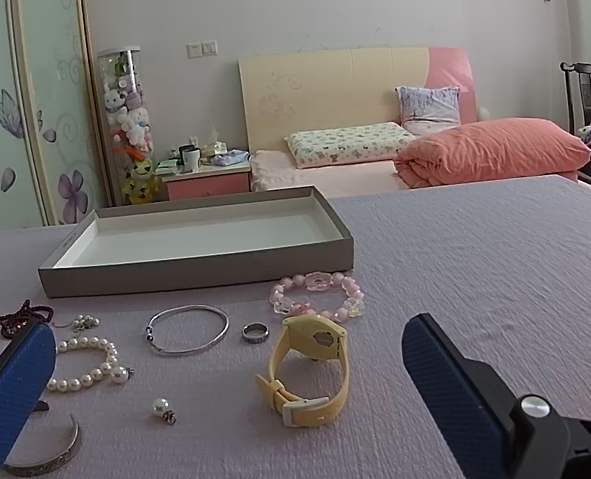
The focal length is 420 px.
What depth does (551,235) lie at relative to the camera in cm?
45.0

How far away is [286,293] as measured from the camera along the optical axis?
389 millimetres

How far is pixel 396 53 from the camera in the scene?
91.43 inches

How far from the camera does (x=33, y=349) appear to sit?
87 mm

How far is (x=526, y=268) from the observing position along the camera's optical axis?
15.28 inches

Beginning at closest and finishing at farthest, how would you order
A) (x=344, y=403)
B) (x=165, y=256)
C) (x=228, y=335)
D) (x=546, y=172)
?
(x=344, y=403) → (x=228, y=335) → (x=165, y=256) → (x=546, y=172)

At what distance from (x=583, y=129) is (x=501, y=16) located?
3.164 ft

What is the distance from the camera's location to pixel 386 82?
7.760 ft

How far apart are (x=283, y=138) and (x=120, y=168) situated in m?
0.960

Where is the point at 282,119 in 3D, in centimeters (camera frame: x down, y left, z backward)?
(-69.2, 6.4, -235.1)

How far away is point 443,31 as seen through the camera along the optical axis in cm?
236.9

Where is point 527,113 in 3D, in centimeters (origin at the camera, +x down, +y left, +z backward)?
(-86.2, -175.2, -265.3)

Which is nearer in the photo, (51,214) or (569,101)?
(51,214)

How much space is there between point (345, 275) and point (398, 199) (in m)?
0.247

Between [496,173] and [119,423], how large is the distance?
1.400 meters

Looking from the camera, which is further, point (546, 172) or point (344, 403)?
point (546, 172)

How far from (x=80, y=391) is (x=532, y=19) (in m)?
3.362

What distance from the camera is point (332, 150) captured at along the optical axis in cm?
201.6

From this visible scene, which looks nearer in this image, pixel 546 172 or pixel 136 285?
pixel 136 285

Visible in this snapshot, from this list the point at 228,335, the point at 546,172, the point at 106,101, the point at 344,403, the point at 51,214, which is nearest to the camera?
the point at 344,403

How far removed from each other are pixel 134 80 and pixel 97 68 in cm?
33.1

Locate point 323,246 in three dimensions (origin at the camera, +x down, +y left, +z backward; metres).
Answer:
(0.007, -0.027, -0.407)

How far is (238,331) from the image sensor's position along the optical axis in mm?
336
